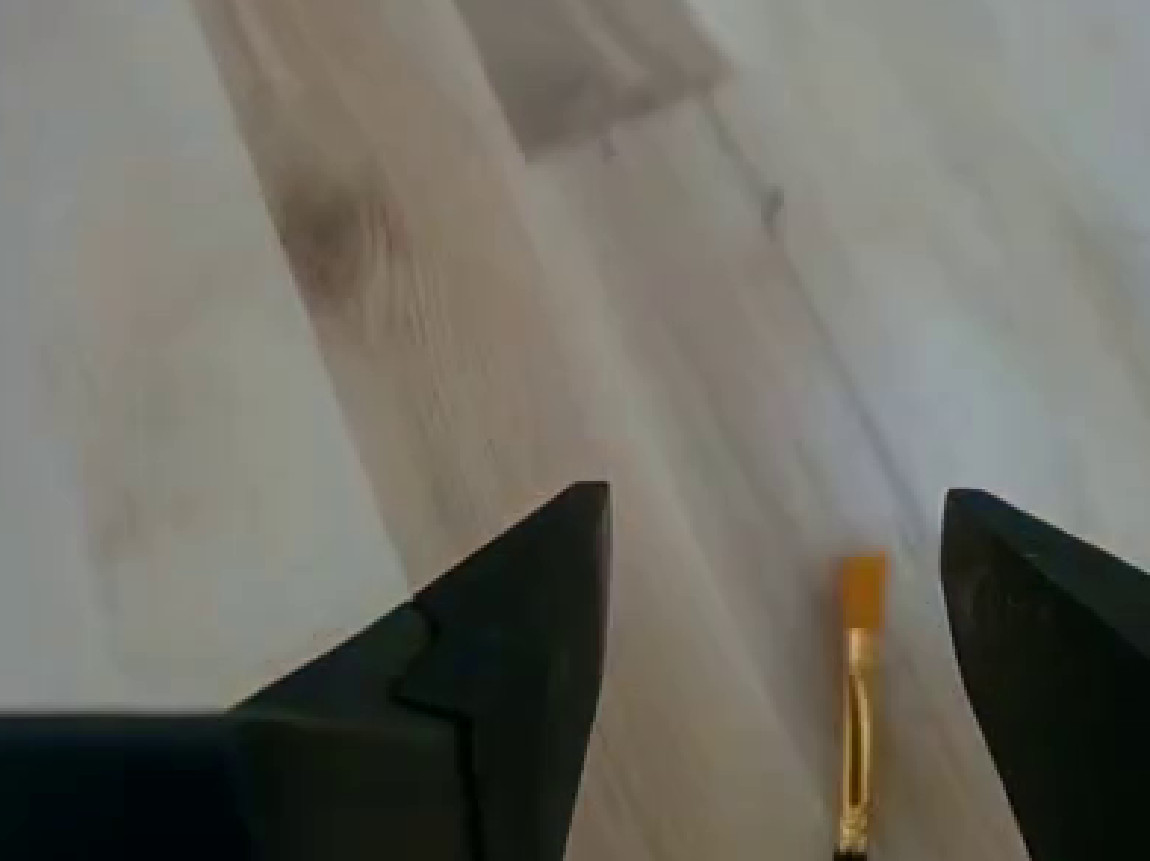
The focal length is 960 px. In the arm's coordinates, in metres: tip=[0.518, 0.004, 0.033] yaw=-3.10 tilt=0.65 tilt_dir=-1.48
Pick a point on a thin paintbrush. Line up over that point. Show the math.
Thin paintbrush: pixel (862, 576)
Spot straight below the gripper: (770, 560)
Gap right in the image ~ 0.014 m
Gap up in the image ~ -0.003 m
Image right, in the arm's axes = (cos(yaw), sin(yaw)) = (cos(-3.10), sin(-3.10)) = (-0.999, -0.042)
Image up, in the arm's axes = (-sin(yaw), cos(yaw)) = (0.042, -0.999)
Move = gap right * image right + gap up * image up = 0.014 * (-0.999, -0.042) + (-0.003) * (0.042, -0.999) = (-0.014, 0.002) m
Goal = tip + move = (0.518, 0.004) + (-0.014, 0.002) = (0.504, 0.006) m
Length of the move = sqrt((-0.014)**2 + 0.002**2) = 0.014 m
Lined up before moving (within 0.02 m)? 0.014 < 0.02, so yes
